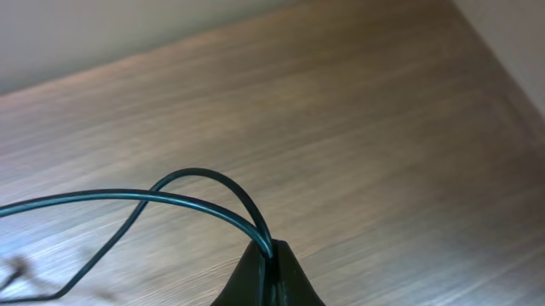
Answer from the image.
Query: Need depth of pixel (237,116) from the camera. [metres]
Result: about 0.418 m
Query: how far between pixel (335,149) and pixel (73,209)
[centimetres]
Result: about 37.0 cm
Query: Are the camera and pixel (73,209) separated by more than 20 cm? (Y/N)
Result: Y
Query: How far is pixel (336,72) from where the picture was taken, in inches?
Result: about 17.8 in
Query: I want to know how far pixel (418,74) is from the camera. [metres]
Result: about 0.459 m
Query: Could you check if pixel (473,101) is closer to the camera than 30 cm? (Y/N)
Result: N
